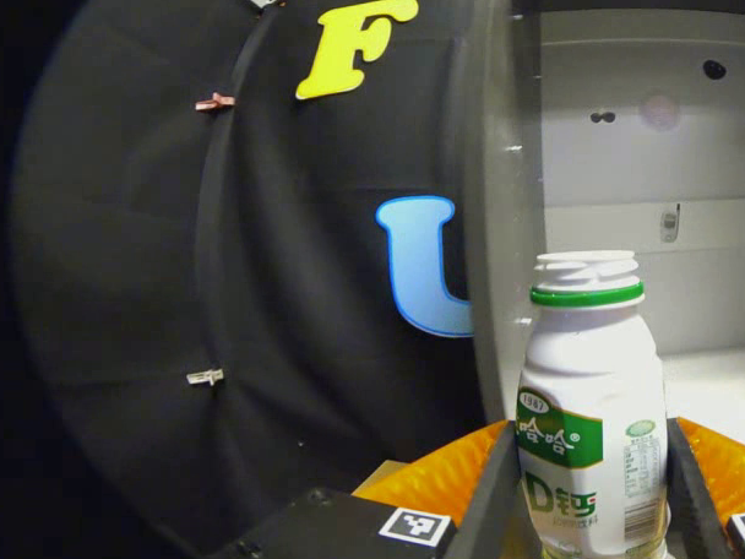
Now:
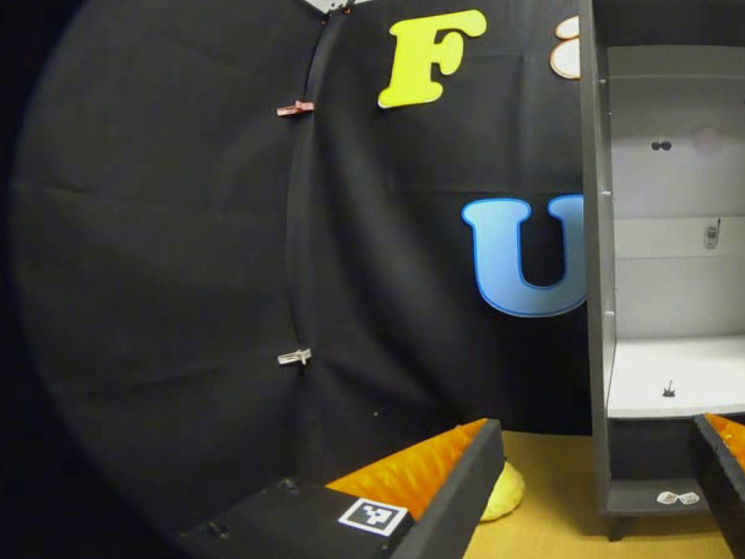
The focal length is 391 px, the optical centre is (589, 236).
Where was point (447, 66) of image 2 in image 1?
[371, 53]
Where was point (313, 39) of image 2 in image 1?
[243, 33]
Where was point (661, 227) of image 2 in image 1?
[605, 215]
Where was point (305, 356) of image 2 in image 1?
[216, 376]
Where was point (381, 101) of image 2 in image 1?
[299, 92]
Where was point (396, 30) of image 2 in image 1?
[324, 19]
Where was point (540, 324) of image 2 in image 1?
[464, 344]
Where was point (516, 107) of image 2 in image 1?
[442, 94]
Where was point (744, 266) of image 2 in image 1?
[713, 263]
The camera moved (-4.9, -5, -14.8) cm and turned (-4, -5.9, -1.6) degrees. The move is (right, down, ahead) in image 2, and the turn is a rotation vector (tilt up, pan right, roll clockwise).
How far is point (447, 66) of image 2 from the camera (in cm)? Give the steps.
Same point in image 1: (371, 53)
Lens distortion: too large to triangulate
Estimated depth ≈ 86.5 cm
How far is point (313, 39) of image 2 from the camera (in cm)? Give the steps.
Same point in image 1: (243, 33)
Lens distortion: too large to triangulate
Estimated depth ≈ 79.6 cm
